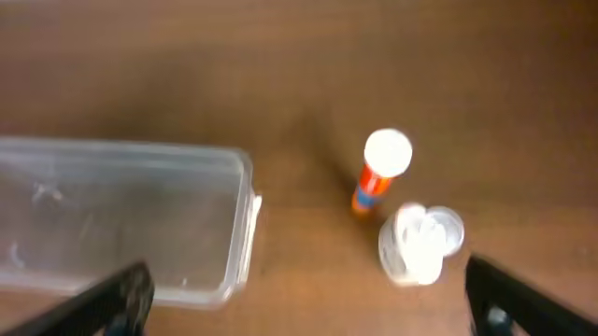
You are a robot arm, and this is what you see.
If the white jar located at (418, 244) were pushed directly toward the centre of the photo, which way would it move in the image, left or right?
left
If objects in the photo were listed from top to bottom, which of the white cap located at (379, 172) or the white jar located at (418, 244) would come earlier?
the white cap
